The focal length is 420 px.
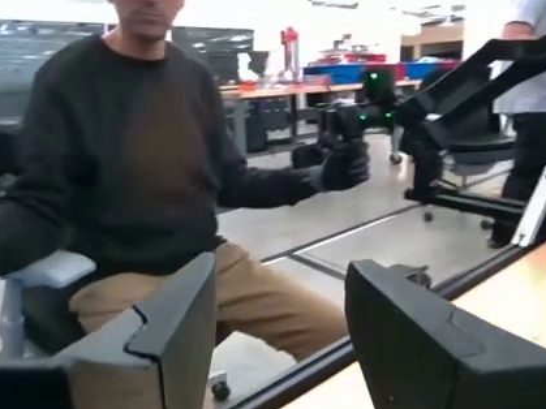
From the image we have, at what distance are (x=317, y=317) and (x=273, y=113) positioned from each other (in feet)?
10.388

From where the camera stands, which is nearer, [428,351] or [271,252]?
[428,351]

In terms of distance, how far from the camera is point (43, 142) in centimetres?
67.7

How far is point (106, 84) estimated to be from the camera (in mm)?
725

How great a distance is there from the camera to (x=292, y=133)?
158.75 inches

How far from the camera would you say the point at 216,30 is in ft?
16.993

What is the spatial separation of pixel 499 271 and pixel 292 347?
43.5cm

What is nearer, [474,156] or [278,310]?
[278,310]

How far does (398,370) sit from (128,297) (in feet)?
2.600

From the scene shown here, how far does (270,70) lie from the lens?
3791 mm

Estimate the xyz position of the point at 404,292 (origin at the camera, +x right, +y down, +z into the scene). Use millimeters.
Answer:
(25, 17, 84)

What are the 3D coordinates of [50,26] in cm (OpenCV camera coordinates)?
(-255.2, -203.9, 464.1)

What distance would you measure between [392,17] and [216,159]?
520.2 cm

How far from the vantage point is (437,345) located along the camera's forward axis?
66 millimetres

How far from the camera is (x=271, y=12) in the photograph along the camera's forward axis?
5247 mm

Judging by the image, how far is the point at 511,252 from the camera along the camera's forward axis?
0.655 m

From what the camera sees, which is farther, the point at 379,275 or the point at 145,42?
the point at 145,42
